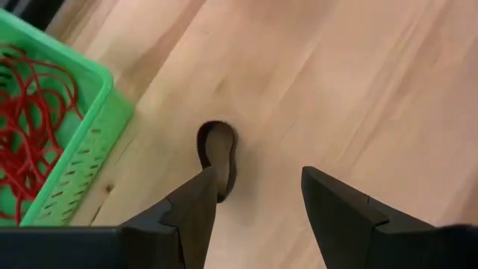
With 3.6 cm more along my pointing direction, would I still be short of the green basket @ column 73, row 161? no
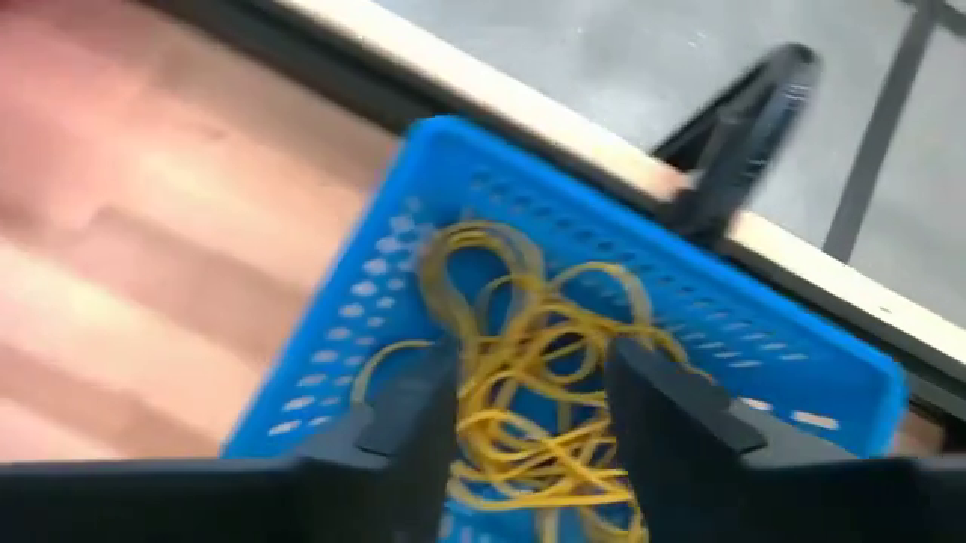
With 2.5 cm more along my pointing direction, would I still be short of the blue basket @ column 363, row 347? yes
